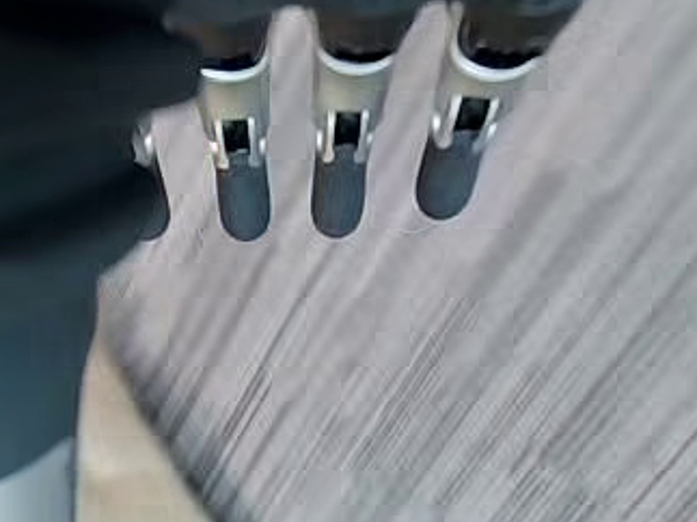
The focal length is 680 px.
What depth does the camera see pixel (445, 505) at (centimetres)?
76.6 cm
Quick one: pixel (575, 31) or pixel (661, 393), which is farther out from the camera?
pixel (575, 31)
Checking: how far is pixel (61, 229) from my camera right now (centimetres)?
5.6 cm
